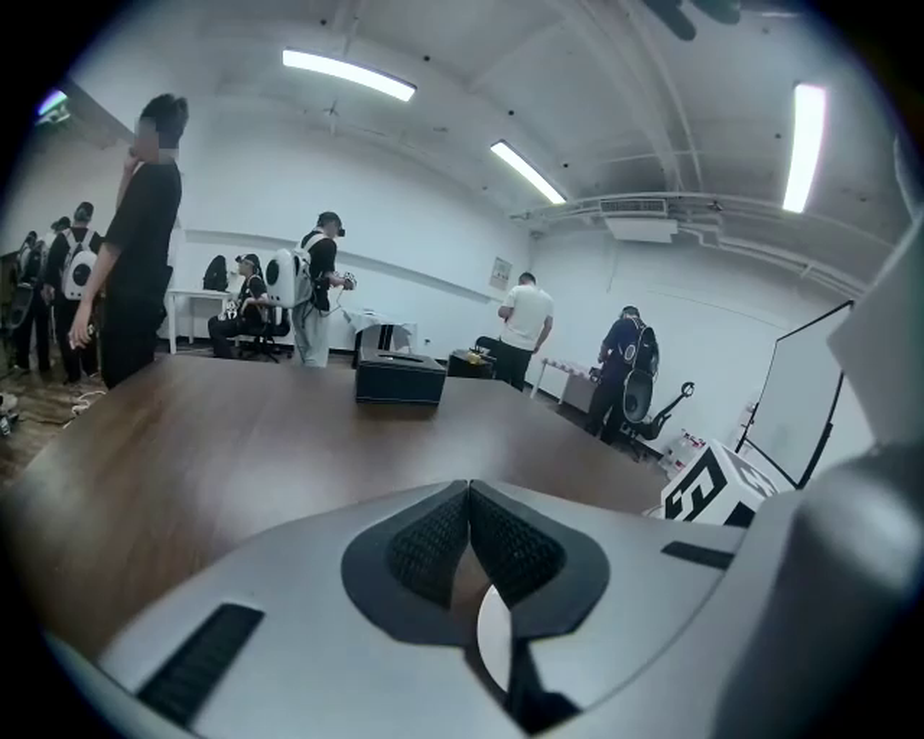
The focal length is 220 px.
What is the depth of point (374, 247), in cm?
233.3
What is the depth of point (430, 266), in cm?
275.1
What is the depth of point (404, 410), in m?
0.49
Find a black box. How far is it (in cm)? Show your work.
Pixel: (386, 375)
Endpoints: (355, 374), (443, 378)
Apparent size = sqrt((443 - 355)^2 + (378 - 374)^2) = 88 px
Real size: about 20.2 cm
Depth = focal length * real size / apparent size = 220 * 20.2 / 88 = 50.5 cm
